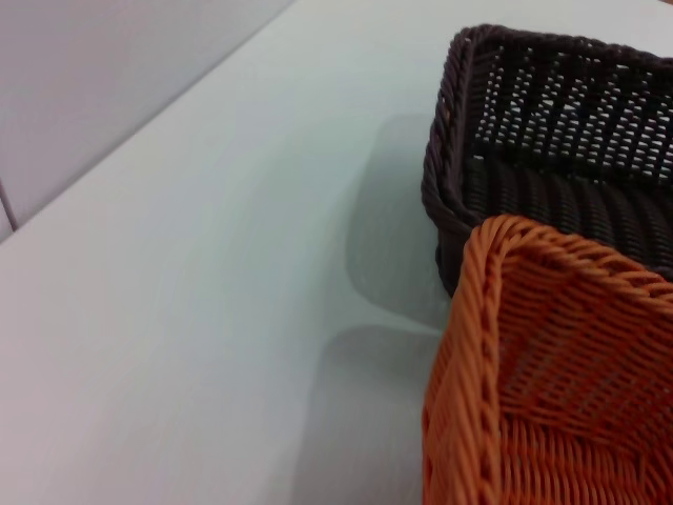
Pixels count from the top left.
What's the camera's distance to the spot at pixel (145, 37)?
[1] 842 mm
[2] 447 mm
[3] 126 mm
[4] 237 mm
2
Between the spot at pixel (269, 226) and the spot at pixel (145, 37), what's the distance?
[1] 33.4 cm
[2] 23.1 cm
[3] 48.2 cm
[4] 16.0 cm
4
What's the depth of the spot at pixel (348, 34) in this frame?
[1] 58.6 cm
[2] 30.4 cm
1
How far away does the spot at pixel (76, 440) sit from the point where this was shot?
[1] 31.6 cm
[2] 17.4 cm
1
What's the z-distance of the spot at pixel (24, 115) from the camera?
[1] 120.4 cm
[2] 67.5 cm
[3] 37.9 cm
3
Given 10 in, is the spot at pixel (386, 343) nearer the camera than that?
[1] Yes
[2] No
2
